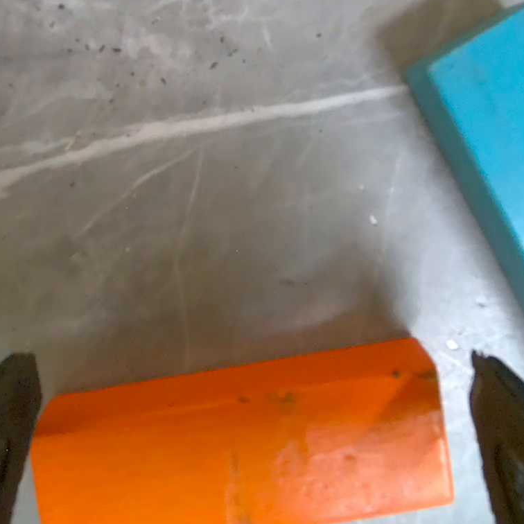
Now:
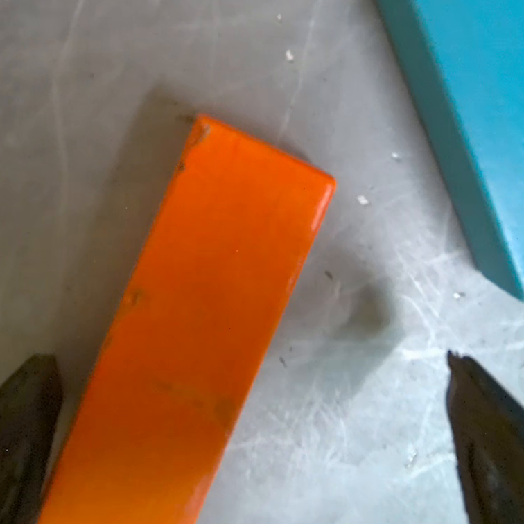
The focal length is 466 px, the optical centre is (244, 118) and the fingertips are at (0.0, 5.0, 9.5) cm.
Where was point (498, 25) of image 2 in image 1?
out of view
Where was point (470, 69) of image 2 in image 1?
out of view
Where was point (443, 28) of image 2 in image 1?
[516, 201]
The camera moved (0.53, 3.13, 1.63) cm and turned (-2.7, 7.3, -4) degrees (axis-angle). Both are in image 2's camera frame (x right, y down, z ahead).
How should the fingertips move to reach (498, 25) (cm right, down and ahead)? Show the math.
Match in image 1: out of view, so can't triangulate
Estimated depth ≈ 9.1 cm
Right of the camera = (x − centre x) × depth ÷ focal length = (498 − 244) × 9.1 ÷ 466 = 5.0 cm
Down from the camera = (y − centre y) × depth ÷ focal length = (25 − 118) × 9.1 ÷ 466 = -1.8 cm
From the fingertips = (right, down, depth) − fingertips = (5.0, -1.8, 9.1) − (0.0, 5.0, 9.5) = (5.0, -6.8, -0.4) cm
Would closing now pinch that exact spot? no
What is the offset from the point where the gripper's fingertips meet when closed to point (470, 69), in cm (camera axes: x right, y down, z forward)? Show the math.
Match in image 1: out of view, so can't triangulate
Estimated depth ≈ 9.1 cm
Right of the camera = (x − centre x) × depth ÷ focal length = (470 − 244) × 9.1 ÷ 466 = 4.4 cm
Down from the camera = (y − centre y) × depth ÷ focal length = (69 − 118) × 9.1 ÷ 466 = -1.0 cm
From the fingertips = (right, down, depth) − fingertips = (4.4, -1.0, 9.1) − (0.0, 5.0, 9.5) = (4.4, -6.0, -0.4) cm
Would closing now pinch that exact spot? no
